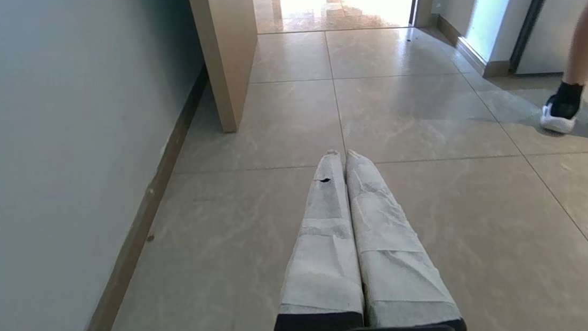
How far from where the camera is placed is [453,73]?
1.660 metres

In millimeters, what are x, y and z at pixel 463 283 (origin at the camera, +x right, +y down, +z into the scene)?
(422, 295, 827)

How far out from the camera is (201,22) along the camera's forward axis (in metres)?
1.108

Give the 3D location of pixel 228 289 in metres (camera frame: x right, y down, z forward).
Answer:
(-0.166, 0.313, 0.867)

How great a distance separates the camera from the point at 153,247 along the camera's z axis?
3.217 ft

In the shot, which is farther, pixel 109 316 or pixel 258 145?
pixel 258 145

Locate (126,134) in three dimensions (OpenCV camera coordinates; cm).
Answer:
(-45.7, -8.4, 96.8)

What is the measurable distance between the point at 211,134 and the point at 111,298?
0.723 meters

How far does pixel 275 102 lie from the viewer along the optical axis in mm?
1548

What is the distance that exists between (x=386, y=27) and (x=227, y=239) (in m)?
1.754

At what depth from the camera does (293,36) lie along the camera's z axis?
6.982ft

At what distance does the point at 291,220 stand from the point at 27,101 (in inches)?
25.99

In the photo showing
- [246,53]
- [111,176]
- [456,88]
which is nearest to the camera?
[111,176]

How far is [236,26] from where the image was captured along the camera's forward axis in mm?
1489

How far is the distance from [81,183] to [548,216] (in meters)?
1.228

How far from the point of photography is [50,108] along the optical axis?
69.3cm

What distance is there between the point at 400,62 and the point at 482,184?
0.918 meters

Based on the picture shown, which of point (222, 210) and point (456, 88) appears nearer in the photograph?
point (222, 210)

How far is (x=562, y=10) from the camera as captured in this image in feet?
4.547

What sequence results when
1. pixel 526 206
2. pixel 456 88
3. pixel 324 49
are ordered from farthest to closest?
pixel 324 49
pixel 456 88
pixel 526 206

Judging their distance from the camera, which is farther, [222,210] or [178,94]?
[178,94]

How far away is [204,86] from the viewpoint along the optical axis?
66.41 inches

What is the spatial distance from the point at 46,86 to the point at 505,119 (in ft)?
4.821
